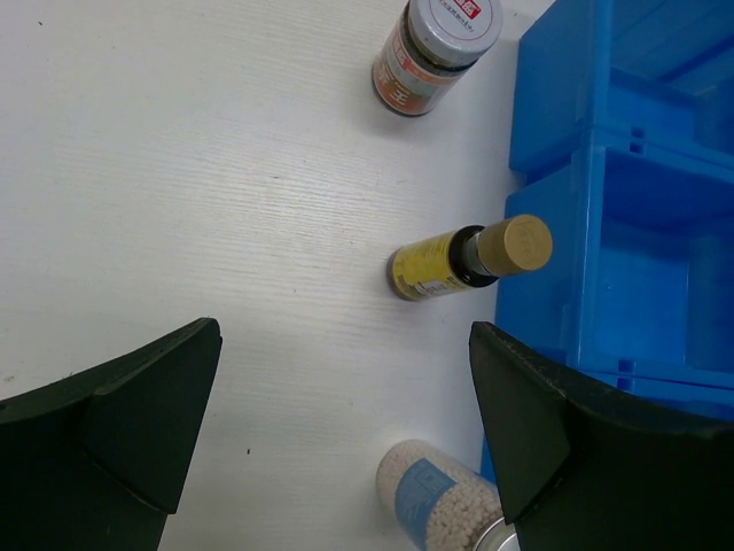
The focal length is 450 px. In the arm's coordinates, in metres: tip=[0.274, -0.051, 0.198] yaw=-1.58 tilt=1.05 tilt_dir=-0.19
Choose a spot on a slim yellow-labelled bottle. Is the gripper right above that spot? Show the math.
Slim yellow-labelled bottle: at (467, 258)
Where the gripper would land: (275, 336)
Error right in the image: about 0.090 m
Error up in the image: about 0.041 m
Image right, in the arm's axes = (cos(yaw), sin(yaw)) = (cos(-1.58), sin(-1.58)) = (-0.009, -1.000)
Image up, in the arm's axes = (-sin(yaw), cos(yaw)) = (1.000, -0.009)
Move = error right * image right + error up * image up = 0.090 * (-0.009, -1.000) + 0.041 * (1.000, -0.009) = (0.040, -0.090) m
Goal = tip + move = (0.274, -0.051) + (0.040, -0.090) = (0.314, -0.141) m
Length of the move = sqrt(0.040^2 + (-0.090)^2) = 0.098 m
Lined up (within 0.02 m)? 0.098 >= 0.02, so no
